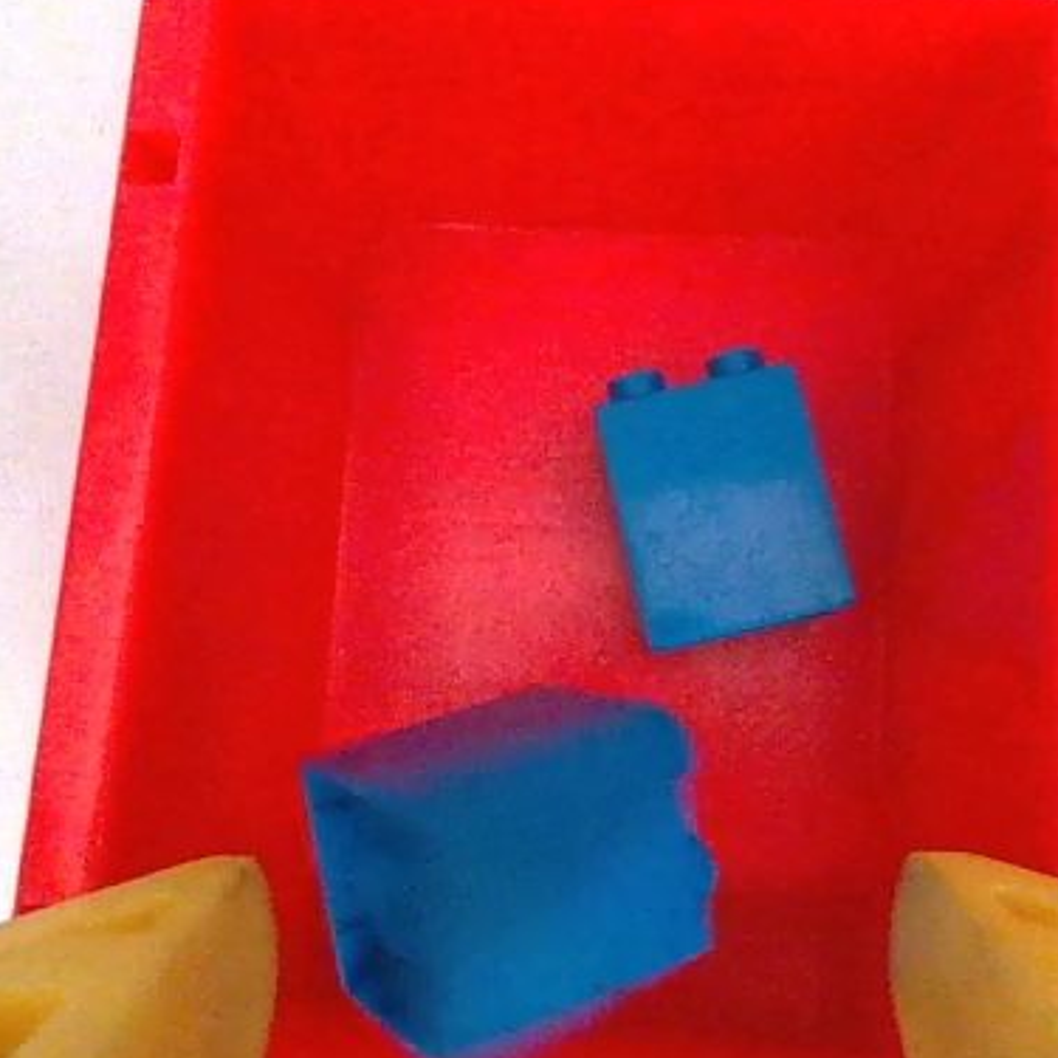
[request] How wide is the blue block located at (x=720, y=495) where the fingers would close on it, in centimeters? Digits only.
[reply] 3.1
